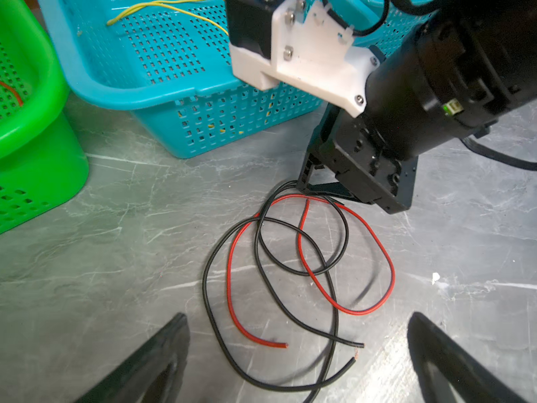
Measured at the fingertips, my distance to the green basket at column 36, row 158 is 19.8 cm.
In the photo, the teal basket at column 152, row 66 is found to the left of the gripper.
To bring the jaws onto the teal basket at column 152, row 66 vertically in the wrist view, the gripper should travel 9.9 cm up.
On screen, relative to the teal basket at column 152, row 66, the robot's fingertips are lower.
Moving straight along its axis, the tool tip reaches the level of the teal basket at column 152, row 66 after 27.4 cm.
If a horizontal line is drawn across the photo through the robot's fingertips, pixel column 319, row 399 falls below it.
